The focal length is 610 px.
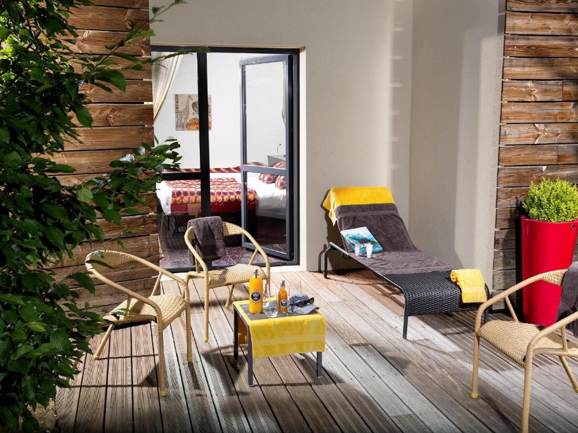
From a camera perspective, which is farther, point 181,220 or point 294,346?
point 181,220

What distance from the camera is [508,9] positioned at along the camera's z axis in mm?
4685

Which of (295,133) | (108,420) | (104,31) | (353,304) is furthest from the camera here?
(295,133)

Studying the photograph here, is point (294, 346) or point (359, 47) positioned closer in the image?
point (294, 346)

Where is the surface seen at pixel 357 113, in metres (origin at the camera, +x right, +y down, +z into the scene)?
(0.72, -1.07, 6.35)

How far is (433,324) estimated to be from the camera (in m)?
4.84

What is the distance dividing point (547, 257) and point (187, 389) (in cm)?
282

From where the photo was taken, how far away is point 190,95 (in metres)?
6.21

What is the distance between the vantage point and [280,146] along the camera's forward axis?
259 inches

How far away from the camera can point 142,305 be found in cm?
407

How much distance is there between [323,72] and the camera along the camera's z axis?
20.3 feet

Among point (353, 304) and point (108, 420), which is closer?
point (108, 420)

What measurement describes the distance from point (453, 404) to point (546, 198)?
192 cm

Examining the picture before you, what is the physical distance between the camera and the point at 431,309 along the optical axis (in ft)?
14.7

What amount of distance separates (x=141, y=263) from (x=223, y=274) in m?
0.65

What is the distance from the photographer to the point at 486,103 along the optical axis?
4.99m

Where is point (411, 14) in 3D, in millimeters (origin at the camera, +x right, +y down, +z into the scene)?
(1279, -2114, 6339)

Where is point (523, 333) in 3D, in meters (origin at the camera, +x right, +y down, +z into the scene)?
(1.30, 0.65, 3.35)

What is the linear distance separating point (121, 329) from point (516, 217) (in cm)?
331

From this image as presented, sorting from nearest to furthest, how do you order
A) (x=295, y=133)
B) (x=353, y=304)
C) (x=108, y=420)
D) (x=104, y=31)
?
1. (x=108, y=420)
2. (x=104, y=31)
3. (x=353, y=304)
4. (x=295, y=133)

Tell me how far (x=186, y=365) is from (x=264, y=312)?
696 millimetres

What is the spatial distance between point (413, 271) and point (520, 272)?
92cm

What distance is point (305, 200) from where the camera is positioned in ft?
20.9
